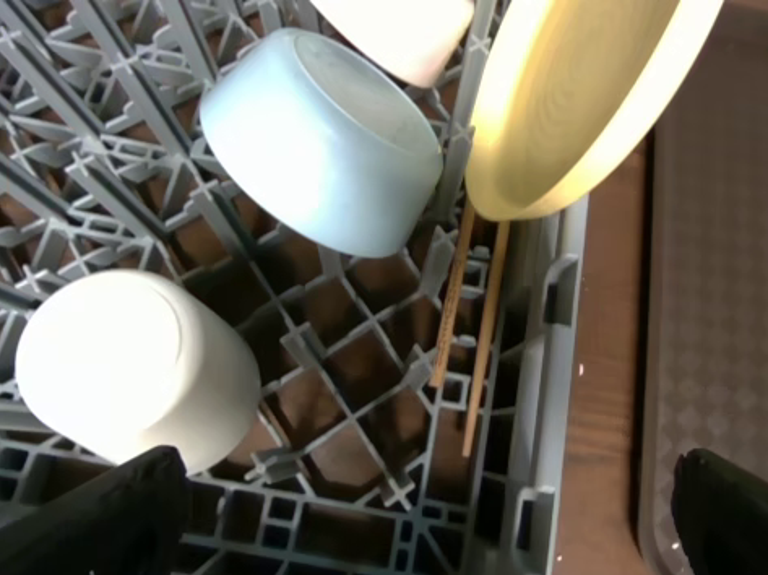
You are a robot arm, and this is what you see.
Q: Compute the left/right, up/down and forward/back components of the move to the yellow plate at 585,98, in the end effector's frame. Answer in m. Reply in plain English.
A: In the end effector's frame, the offset from the fingertips to the yellow plate at 585,98 is 0.078m to the right, 0.045m up and 0.201m forward.
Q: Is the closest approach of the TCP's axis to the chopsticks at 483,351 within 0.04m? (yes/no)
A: No
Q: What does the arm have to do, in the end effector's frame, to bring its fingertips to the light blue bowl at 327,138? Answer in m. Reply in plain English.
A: In the end effector's own frame, reaching the light blue bowl at 327,138 takes a move of 0.039m to the left, 0.035m up and 0.144m forward.
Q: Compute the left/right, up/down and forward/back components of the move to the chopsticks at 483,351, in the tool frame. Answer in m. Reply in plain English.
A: Measured from the fingertips in the end effector's frame, the chopsticks at 483,351 lie 0.032m to the right, 0.086m down and 0.178m forward.
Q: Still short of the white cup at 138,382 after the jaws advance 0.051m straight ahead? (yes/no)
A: Yes
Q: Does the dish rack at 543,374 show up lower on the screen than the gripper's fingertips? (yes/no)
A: No.
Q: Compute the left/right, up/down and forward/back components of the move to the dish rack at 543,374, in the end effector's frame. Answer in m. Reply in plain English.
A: In the end effector's own frame, reaching the dish rack at 543,374 takes a move of 0.049m to the right, 0.055m down and 0.113m forward.
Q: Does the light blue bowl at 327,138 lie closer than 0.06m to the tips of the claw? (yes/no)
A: No
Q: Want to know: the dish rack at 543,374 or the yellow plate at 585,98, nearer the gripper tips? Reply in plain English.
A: If you compare the dish rack at 543,374 and the yellow plate at 585,98, the one nearest the gripper jaws is the dish rack.
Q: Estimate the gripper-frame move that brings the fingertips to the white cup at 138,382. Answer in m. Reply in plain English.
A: In the end effector's own frame, reaching the white cup at 138,382 takes a move of 0.093m to the left, 0.030m down and 0.070m forward.
